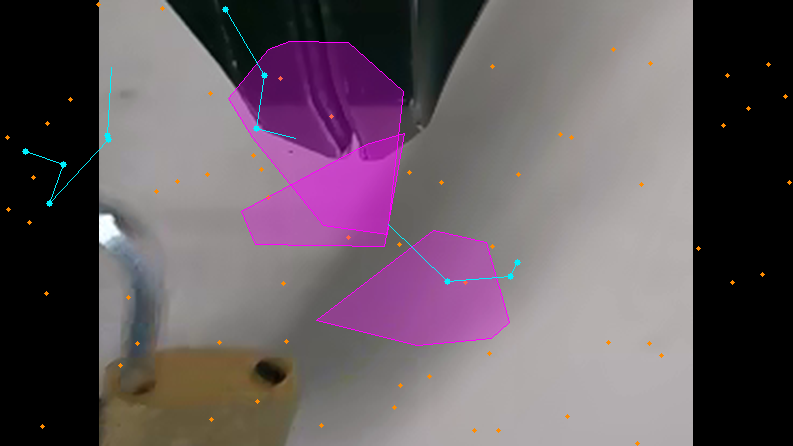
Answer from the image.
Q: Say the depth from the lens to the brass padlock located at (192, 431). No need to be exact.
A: 4 inches
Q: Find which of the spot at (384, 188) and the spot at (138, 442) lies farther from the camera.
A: the spot at (384, 188)
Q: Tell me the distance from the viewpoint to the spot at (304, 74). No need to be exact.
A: 3 inches
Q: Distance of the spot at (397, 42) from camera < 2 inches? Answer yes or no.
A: no
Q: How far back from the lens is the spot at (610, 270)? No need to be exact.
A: 13 inches
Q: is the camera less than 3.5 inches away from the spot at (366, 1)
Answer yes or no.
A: yes
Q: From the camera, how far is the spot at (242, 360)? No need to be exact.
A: 4 inches
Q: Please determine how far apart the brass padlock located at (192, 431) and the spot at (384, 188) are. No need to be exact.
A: 9 inches
